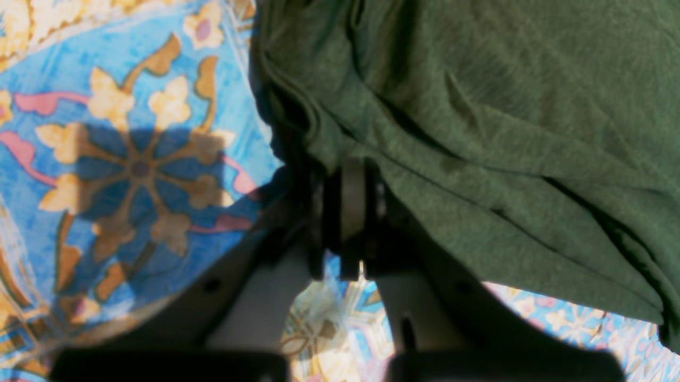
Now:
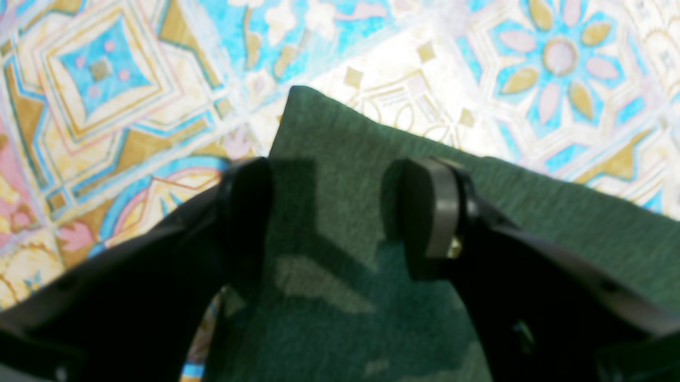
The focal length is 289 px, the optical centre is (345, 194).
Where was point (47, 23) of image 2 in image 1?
out of view
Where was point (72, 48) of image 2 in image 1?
out of view
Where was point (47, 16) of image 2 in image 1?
out of view
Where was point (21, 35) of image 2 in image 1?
out of view
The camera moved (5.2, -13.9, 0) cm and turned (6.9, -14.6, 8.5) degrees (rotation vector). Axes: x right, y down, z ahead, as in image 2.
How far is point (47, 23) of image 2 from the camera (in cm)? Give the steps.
Match in image 1: out of view, so can't triangulate
Depth by eye: about 11.4 cm
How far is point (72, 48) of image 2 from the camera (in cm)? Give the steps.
Match in image 1: out of view, so can't triangulate
Depth by eye: about 11.5 cm
